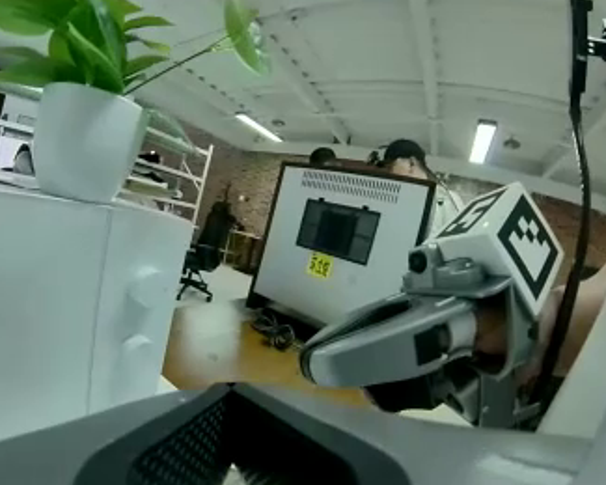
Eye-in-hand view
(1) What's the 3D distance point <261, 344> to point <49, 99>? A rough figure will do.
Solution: 653 millimetres
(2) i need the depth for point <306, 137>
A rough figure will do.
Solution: 4627 millimetres
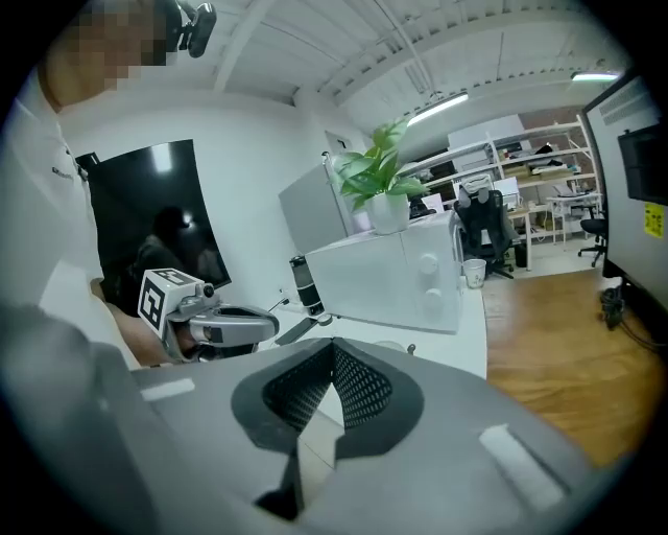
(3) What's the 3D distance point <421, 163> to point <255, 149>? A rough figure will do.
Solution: 3110 millimetres
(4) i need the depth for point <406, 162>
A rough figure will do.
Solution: 3670 millimetres
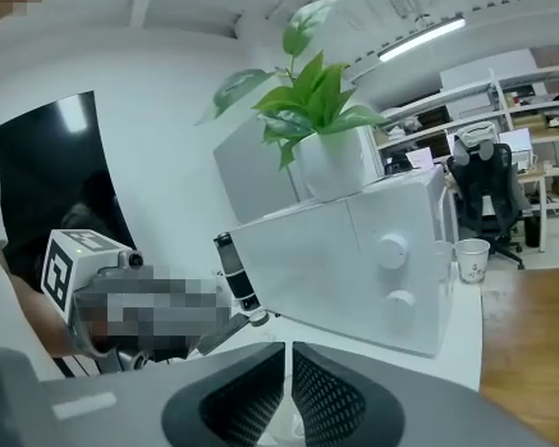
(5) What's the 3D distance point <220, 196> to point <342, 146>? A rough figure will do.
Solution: 1076 millimetres
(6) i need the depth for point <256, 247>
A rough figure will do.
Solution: 437 millimetres
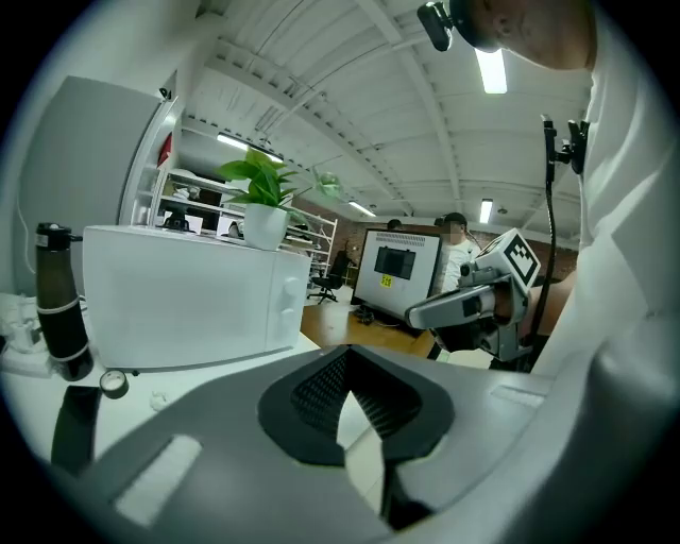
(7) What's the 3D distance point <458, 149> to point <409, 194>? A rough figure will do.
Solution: 1969 millimetres
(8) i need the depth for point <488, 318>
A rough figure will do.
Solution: 166 millimetres
